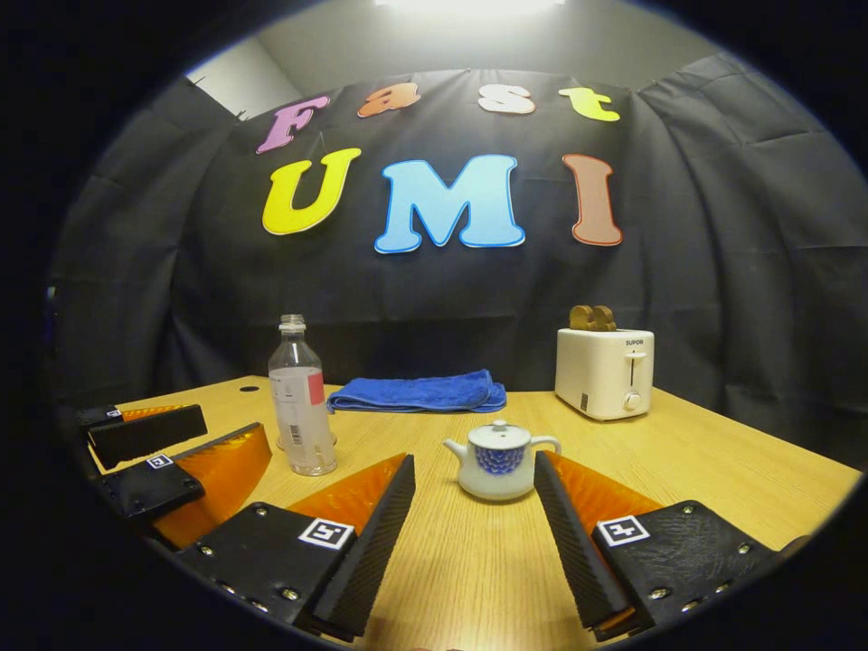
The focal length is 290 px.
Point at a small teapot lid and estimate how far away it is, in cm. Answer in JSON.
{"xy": [493, 437], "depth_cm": 23.9}
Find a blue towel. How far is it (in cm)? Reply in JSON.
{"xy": [465, 391], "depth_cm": 55.1}
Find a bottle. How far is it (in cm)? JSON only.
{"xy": [296, 367], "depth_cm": 23.8}
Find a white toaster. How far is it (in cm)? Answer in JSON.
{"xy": [601, 358], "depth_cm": 42.3}
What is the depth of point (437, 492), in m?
0.252
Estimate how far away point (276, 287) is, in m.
0.621
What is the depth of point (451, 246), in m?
0.635
